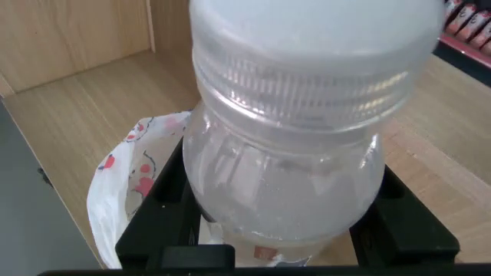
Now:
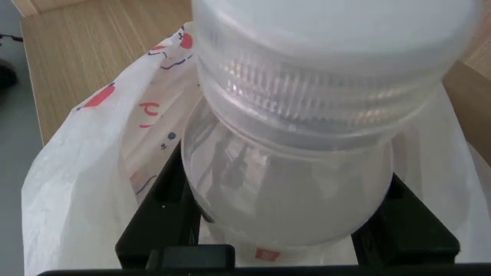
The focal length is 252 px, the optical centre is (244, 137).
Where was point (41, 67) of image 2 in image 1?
[34, 134]
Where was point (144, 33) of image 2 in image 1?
[99, 106]
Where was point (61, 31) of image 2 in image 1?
[40, 108]
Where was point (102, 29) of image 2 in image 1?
[69, 105]
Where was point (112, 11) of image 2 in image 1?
[72, 91]
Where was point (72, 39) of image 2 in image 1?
[50, 113]
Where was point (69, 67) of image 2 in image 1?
[54, 133]
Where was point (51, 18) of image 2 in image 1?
[28, 98]
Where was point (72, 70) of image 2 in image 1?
[57, 135]
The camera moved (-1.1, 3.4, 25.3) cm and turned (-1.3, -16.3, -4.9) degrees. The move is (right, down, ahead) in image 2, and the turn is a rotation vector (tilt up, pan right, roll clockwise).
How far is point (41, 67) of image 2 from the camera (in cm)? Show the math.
Same point in image 1: (34, 134)
Lens distortion: small
Corrected for the turn = (34, 134) rotated by (1.3, 16.3, 4.9) degrees = (135, 117)
Shift in x = 135 − 41 = 94 px
Pixels from centre = 135 − 244 = -109 px
Depth = (focal length × move right − pixels from centre × move ahead) ÷ shift = (252 × (-1.1) − (-109) × 25.3) ÷ 94 = (-277.2 − (-2757.7)) ÷ 94 = 2480.5 ÷ 94 = 26.4 cm
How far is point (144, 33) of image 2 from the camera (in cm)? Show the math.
Same point in image 1: (99, 106)
Lens distortion: small
Corrected for the turn = (99, 106) rotated by (1.3, 16.3, 4.9) degrees = (186, 96)
Shift in y = 96 − 33 = 63 px
Pixels from centre = 96 − 137 = -41 px
Depth = (focal length × move down − pixels from centre × move ahead) ÷ shift = (252 × 3.4 − (-41) × 25.3) ÷ 63 = (856.8 − (-1037.3)) ÷ 63 = 1894.1 ÷ 63 = 30.1 cm
